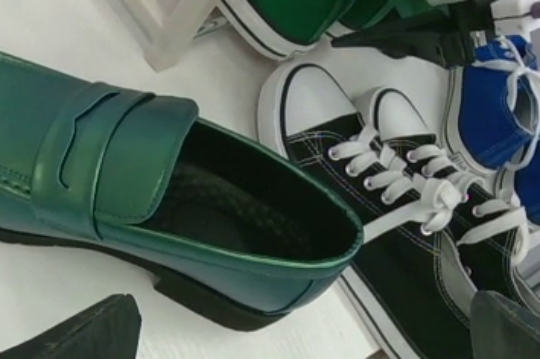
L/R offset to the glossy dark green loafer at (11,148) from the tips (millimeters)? 135 mm to the left, roughly.
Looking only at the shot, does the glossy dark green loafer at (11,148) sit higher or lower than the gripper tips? In the shot, the glossy dark green loafer at (11,148) appears higher than the gripper tips.
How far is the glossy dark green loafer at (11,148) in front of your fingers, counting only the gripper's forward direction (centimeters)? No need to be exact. Approximately 12 cm.
